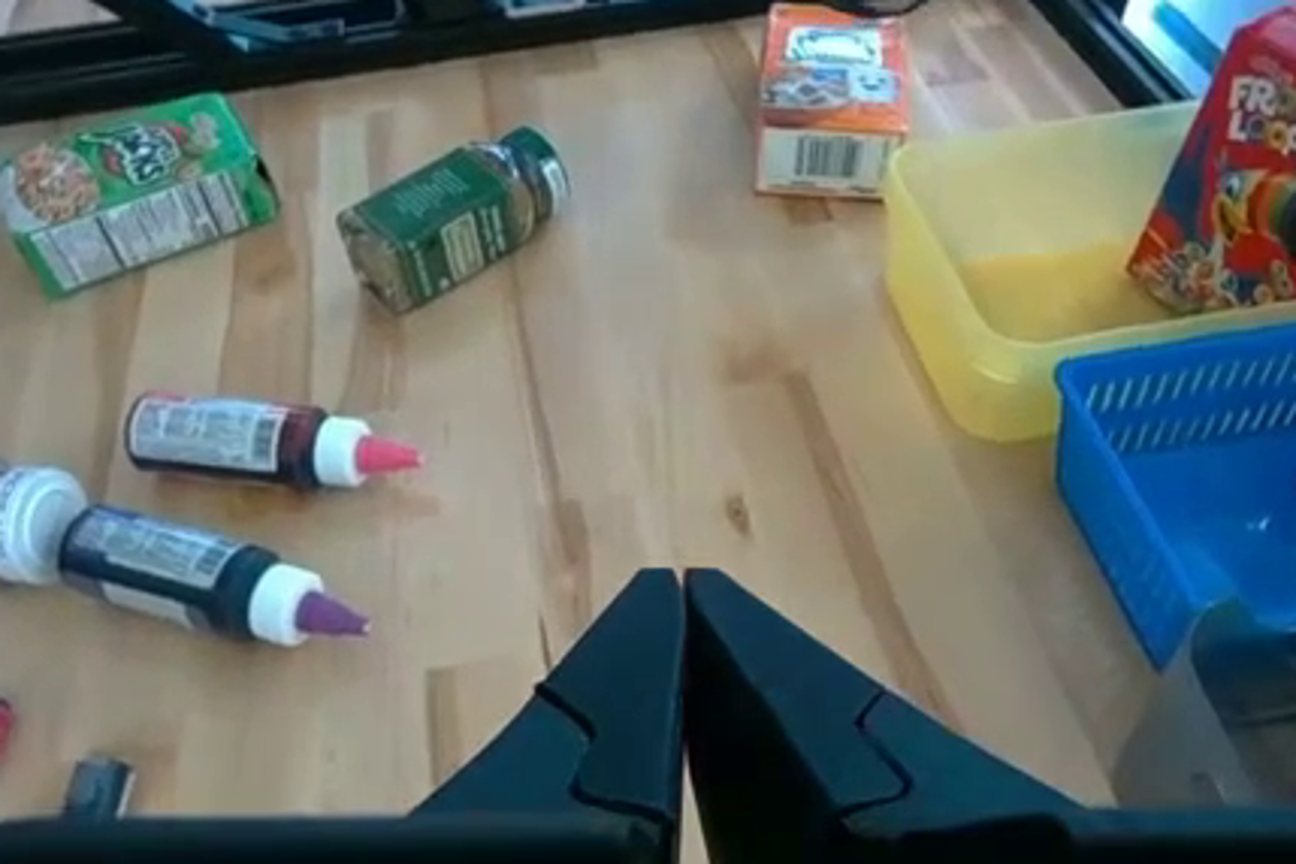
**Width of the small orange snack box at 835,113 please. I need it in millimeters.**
approximately 71 mm

